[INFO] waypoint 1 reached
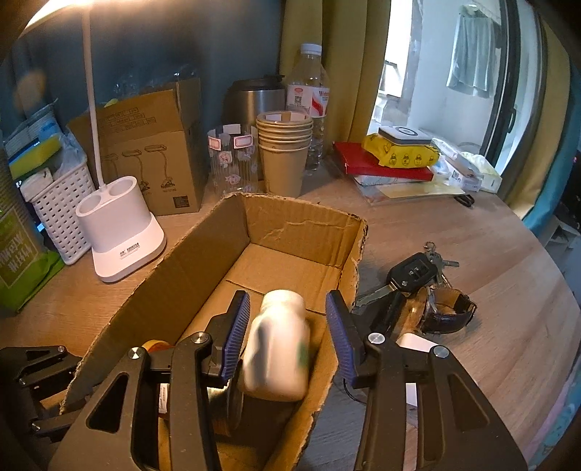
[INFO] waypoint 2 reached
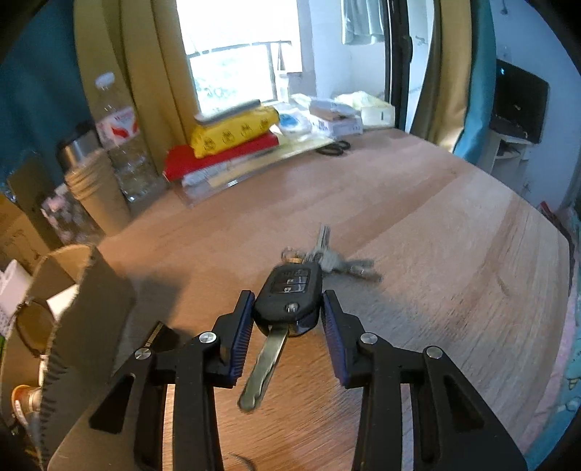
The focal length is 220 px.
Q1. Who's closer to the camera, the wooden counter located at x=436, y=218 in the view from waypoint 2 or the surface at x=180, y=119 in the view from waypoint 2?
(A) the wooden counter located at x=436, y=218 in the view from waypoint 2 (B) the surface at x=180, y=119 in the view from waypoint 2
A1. A

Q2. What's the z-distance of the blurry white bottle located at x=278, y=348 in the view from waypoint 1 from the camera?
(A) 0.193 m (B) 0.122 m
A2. B

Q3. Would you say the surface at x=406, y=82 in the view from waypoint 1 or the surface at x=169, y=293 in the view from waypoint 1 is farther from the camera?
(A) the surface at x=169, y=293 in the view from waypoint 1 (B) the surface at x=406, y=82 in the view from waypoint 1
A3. B

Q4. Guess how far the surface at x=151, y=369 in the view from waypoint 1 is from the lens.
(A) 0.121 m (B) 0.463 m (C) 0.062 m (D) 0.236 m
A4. C

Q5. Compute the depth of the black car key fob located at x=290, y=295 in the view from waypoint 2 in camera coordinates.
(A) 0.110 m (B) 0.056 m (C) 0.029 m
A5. A

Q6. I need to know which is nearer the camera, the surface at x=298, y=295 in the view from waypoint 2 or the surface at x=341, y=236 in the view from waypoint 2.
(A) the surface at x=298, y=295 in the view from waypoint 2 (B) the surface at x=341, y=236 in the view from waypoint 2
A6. A

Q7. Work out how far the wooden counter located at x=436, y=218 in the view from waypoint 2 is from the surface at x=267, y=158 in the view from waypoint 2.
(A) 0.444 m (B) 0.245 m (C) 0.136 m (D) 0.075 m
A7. B

